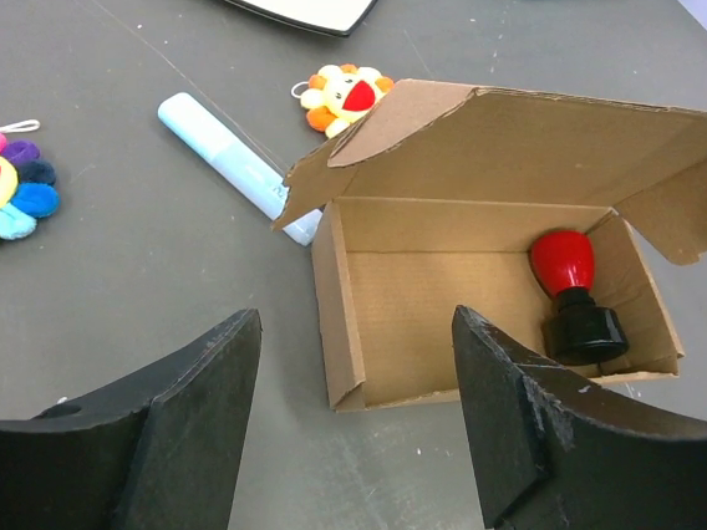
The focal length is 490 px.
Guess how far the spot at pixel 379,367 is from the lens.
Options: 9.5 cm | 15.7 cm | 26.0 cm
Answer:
26.0 cm
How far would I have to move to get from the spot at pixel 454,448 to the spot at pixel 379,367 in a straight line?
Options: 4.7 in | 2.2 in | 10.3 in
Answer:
2.2 in
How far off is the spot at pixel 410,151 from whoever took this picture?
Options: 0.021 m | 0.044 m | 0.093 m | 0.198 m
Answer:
0.198 m
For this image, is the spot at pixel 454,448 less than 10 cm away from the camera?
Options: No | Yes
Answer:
No
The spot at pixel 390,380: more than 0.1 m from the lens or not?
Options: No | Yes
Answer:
Yes
